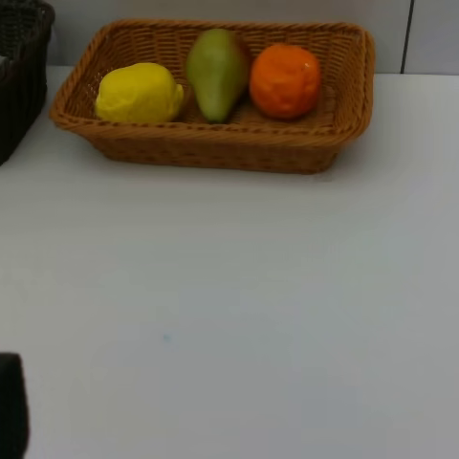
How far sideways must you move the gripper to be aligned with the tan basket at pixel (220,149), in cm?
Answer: Left 2.0 cm.
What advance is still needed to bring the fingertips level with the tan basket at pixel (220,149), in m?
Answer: 0.430 m.
